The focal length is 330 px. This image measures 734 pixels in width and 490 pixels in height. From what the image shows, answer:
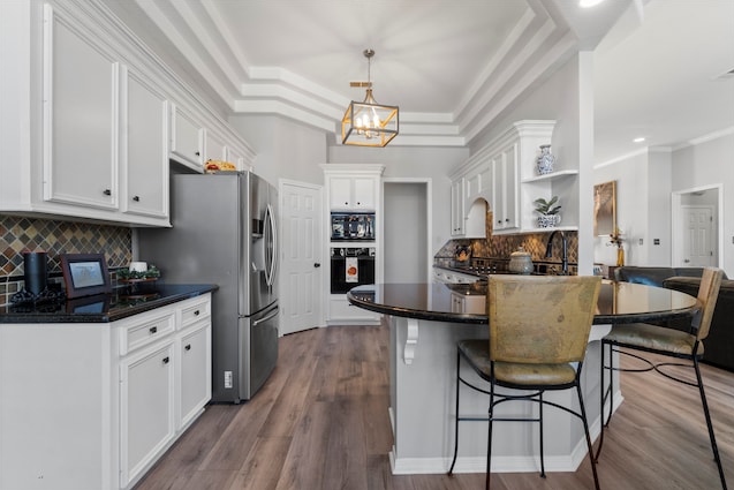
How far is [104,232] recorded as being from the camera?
87.4 inches

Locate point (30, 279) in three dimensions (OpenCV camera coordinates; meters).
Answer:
(-1.69, 0.17, 1.65)

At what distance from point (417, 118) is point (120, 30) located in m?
4.08

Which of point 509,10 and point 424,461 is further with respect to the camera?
point 509,10

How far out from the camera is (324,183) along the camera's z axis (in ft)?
16.0

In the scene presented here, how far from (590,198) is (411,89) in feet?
8.63

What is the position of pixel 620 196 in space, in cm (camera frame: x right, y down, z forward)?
(534, -102, 688)

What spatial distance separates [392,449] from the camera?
1862 millimetres

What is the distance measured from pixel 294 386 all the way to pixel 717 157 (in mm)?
7604

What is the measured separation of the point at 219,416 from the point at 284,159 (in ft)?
10.6

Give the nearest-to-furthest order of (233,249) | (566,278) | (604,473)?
(566,278), (604,473), (233,249)

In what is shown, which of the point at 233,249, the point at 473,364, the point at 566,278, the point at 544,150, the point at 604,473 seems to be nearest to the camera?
the point at 566,278

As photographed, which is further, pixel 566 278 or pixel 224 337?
pixel 224 337

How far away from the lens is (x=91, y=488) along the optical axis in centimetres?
141

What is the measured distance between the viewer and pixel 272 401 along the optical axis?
8.19 feet

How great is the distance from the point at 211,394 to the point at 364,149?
4242 millimetres

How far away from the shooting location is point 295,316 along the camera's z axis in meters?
4.49

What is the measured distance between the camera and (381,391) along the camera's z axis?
266cm

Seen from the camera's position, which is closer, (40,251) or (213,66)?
(40,251)

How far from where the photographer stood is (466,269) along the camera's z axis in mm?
4579

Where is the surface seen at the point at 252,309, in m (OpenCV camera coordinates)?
(-0.88, 0.50, 2.54)

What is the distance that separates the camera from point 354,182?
16.0 ft

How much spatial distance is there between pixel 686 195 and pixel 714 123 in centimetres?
164
